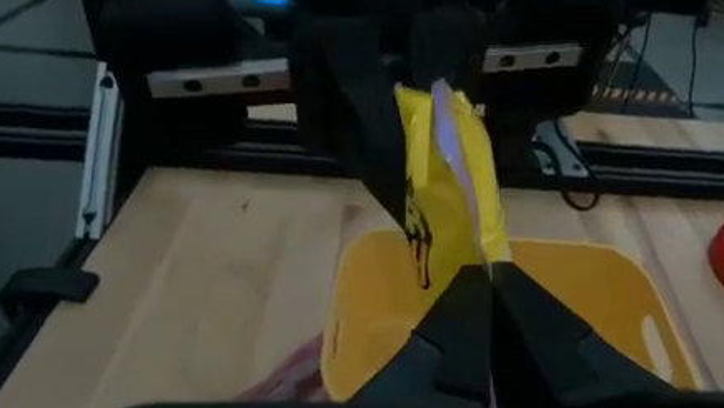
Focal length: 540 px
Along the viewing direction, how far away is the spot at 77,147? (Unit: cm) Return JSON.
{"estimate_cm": 55.7}
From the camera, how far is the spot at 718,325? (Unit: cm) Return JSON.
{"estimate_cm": 40.9}
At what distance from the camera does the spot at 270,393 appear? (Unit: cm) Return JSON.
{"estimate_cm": 35.9}
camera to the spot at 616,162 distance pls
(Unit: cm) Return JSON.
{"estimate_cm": 57.1}
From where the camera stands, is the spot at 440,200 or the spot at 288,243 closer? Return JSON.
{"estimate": "spot at 440,200"}
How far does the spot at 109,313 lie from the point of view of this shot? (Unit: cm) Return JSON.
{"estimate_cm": 41.4}
